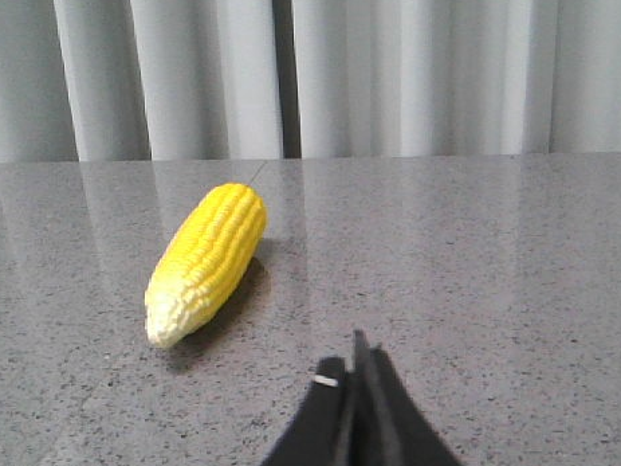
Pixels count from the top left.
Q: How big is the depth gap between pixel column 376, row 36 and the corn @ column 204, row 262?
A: Taking the corn @ column 204, row 262 as the reference, pixel column 376, row 36 is farther away by 0.340 metres.
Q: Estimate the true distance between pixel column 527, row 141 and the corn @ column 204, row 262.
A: The real-world distance between pixel column 527, row 141 and the corn @ column 204, row 262 is approximately 0.467 metres.
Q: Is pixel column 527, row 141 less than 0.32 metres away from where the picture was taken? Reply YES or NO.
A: NO
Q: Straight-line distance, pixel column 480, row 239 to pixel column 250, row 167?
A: The real-world distance between pixel column 480, row 239 and pixel column 250, row 167 is approximately 0.323 metres.
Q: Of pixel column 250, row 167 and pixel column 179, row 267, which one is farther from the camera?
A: In terms of distance to the camera, between pixel column 179, row 267 and pixel column 250, row 167 the larger belongs to pixel column 250, row 167.
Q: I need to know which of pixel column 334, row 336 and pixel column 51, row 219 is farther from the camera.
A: Of pixel column 334, row 336 and pixel column 51, row 219, the one sitting further away is pixel column 51, row 219.
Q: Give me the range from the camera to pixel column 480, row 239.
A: From the viewpoint of this photo, pixel column 480, row 239 is 0.480 metres away.
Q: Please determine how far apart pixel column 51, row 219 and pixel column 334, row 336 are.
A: The distance of pixel column 51, row 219 from pixel column 334, row 336 is about 0.334 metres.
